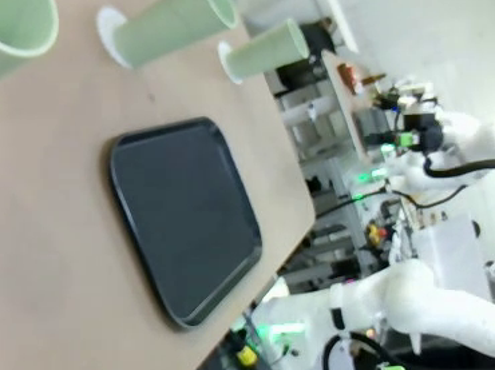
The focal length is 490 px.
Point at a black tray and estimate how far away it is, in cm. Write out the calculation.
Location: (177, 185)
Endpoints: (155, 128), (221, 298)
Size in pixels = sqrt((221 - 155)^2 + (298 - 128)^2) = 182 px
Physical size ≈ 26.1 cm
Depth = focal length * physical size / size in pixels = 490 * 26.1 / 182 = 70.3 cm
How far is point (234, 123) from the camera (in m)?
0.941
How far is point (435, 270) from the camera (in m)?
2.352
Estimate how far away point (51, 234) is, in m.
0.463
